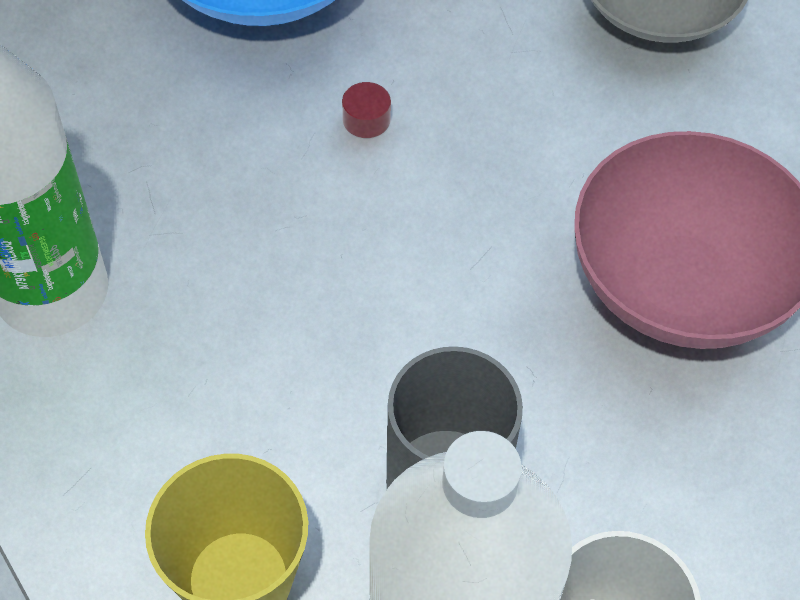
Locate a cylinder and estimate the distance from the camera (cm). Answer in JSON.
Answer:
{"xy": [366, 109], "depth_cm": 100.7}

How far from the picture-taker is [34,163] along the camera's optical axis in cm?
79.1

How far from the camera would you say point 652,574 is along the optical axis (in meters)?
0.783

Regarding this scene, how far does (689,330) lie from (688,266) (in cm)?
5.2

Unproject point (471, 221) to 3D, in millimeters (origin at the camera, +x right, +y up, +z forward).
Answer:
(50, 54, 986)

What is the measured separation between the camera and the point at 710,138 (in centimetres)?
95.5

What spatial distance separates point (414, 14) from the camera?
1.084 meters

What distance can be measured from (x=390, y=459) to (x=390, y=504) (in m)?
0.212

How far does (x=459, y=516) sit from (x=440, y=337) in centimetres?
38.3

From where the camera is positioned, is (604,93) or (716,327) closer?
(716,327)

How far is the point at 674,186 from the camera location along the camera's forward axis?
38.49 inches

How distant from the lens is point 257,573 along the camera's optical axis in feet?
2.777

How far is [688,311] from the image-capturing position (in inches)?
37.24

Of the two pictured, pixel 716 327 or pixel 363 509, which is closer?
pixel 363 509

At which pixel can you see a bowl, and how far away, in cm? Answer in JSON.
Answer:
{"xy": [692, 238], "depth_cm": 97.6}

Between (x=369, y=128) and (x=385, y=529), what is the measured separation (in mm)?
462

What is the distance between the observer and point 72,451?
890 mm

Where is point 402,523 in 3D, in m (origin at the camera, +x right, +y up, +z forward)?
(0.001, -0.093, 0.593)

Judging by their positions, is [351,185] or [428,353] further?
[351,185]
